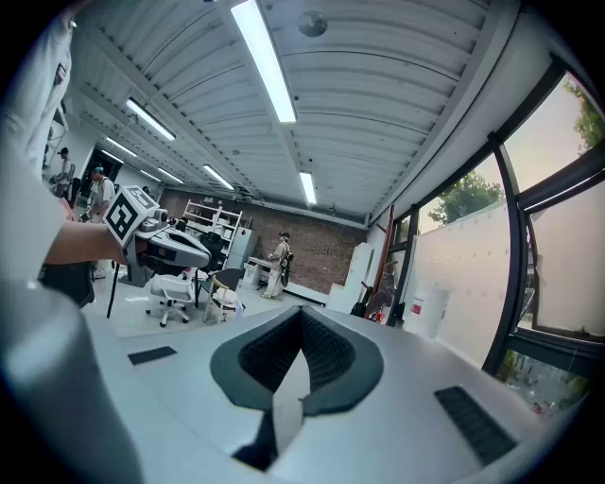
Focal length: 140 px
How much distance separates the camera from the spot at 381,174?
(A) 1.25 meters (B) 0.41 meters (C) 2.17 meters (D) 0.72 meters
C

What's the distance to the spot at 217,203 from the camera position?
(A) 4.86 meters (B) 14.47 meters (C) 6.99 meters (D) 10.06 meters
A

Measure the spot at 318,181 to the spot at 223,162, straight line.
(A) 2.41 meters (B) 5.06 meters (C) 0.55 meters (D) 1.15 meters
A

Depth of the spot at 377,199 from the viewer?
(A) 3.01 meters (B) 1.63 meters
A

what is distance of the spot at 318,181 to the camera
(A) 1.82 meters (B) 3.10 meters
B

